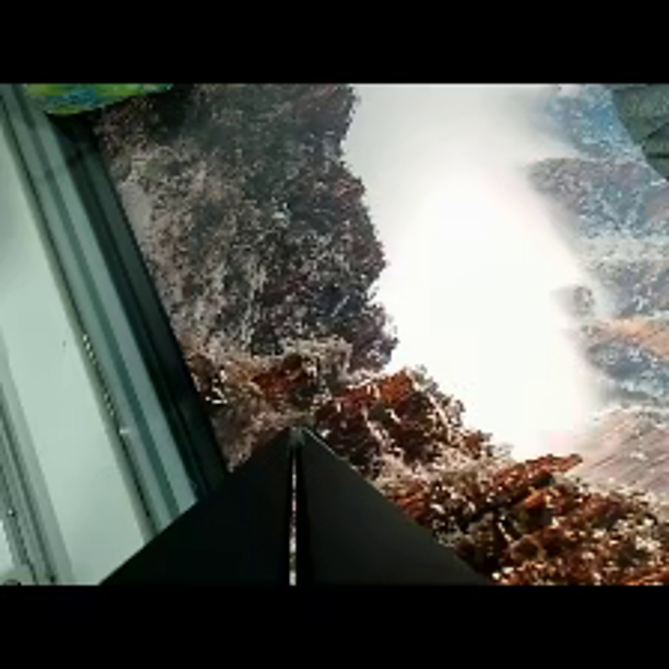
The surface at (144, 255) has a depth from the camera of 56 centimetres.
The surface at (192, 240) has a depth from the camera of 54 centimetres.
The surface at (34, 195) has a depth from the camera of 61 centimetres.
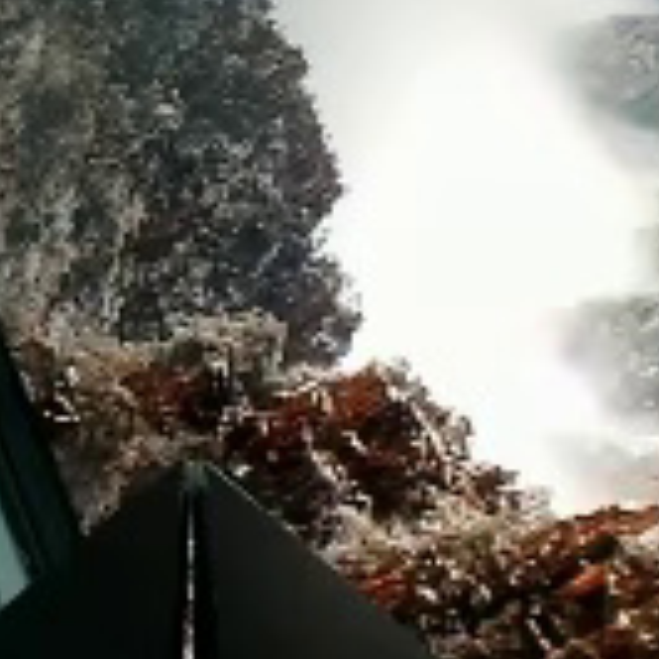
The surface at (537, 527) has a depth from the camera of 44 centimetres.
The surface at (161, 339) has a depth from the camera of 49 centimetres.
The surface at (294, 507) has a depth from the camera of 46 centimetres.
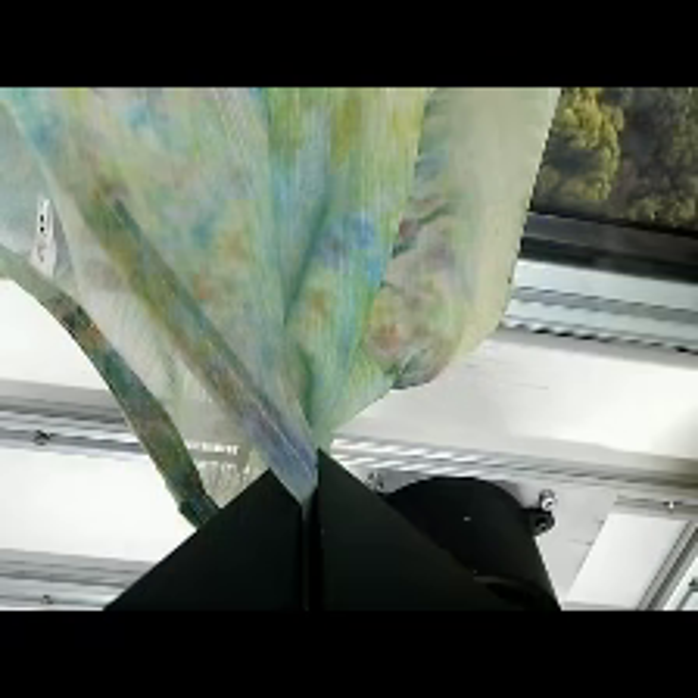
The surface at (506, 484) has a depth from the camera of 43 centimetres.
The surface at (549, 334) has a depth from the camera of 38 centimetres.
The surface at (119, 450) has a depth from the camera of 42 centimetres.
